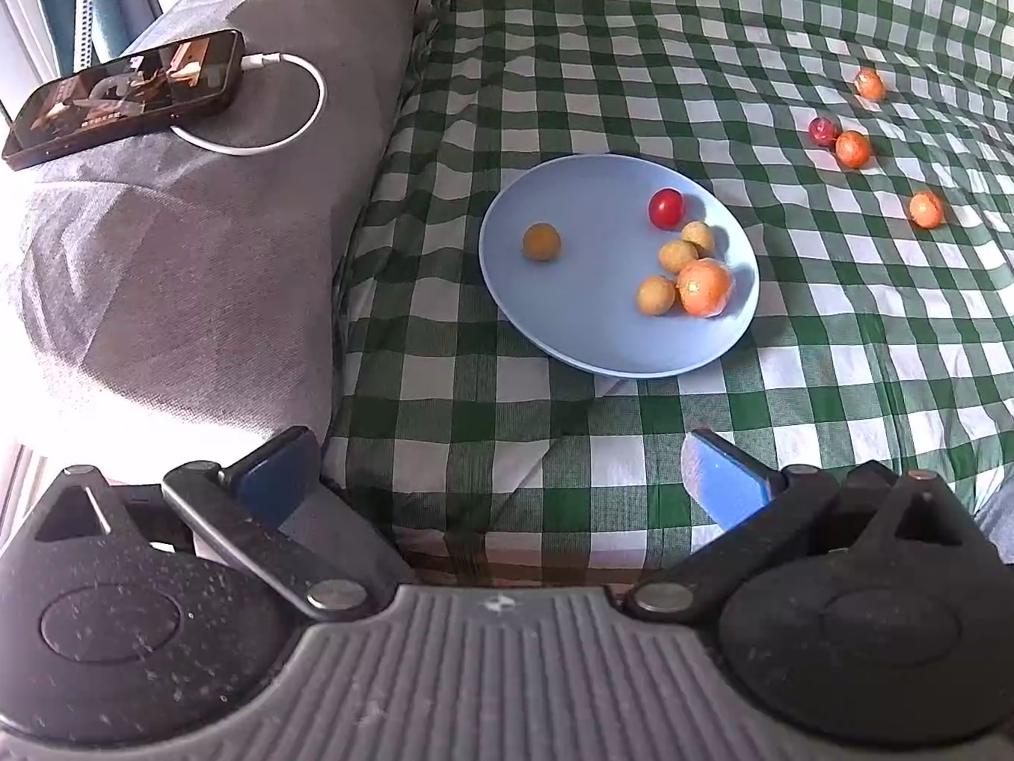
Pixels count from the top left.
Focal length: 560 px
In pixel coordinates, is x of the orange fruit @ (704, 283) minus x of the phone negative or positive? positive
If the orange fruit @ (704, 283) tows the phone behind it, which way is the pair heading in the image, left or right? right
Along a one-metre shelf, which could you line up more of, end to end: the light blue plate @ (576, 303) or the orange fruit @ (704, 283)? the orange fruit
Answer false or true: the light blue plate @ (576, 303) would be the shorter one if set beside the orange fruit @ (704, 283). false
